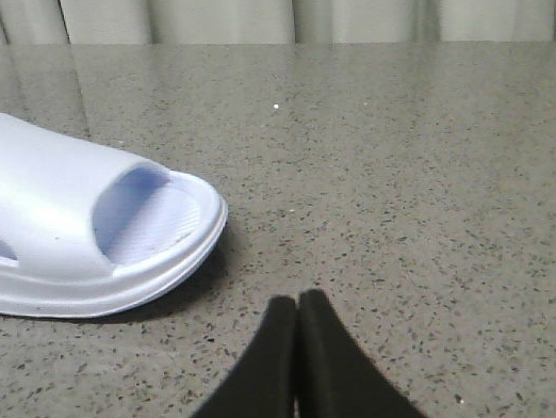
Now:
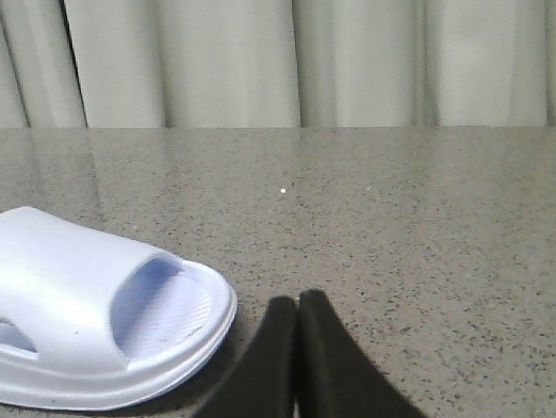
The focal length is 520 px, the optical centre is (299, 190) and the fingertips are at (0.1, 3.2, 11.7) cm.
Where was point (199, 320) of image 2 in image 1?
[188, 228]
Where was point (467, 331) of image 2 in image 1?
[465, 239]
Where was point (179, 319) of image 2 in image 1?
[167, 228]
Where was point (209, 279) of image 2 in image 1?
[198, 190]
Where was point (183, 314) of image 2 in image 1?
[172, 223]
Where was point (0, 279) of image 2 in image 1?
out of view
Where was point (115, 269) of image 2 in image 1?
[96, 176]
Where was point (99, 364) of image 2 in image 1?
[83, 270]
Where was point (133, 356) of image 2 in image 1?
[119, 263]
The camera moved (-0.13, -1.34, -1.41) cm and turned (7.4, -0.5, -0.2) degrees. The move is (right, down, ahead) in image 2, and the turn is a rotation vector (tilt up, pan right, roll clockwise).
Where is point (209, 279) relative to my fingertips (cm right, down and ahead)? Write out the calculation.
Same point in image 1: (198, 190)
Lens distortion: small
With the camera's turn undone = (198, 190) rotated by (-7.4, 0.5, 0.2) degrees = (202, 257)
Parallax in y = 257 - 279 = -22 px
Pixels from centre = 257 - 190 = 67 px
Depth = (focal length × move down - pixels from centre × move ahead) / parallax = (520 × (-1.34) - 67 × (-1.41)) / (-22) = (-696.8 - (-94.47)) / (-22) = -602.33 / (-22) = 27.4 cm
Right of the camera = (x - centre x) × depth / focal length = (209 - 299) × 27.4 / 520 = -4.7 cm
Down from the camera = (y - centre y) × depth / focal length = (279 - 190) × 27.4 / 520 = 4.7 cm
Offset = (right, down, depth) - fingertips = (-4.7, 4.7, 27.4) - (0.1, 3.2, 11.7) = (-4.8, 1.5, 15.7) cm
Between the fingers? no
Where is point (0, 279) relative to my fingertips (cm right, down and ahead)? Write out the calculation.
Same point in image 1: out of view, so can't triangulate
Estimated depth ≈ 22.0 cm
Right of the camera ≈ -12.5 cm
Down from the camera ≈ 3.7 cm
Offset = (right, down, depth) - fingertips = (-12.5, 3.7, 22.0) - (0.1, 3.2, 11.7) = (-12.6, 0.5, 10.3) cm
Between the fingers? no
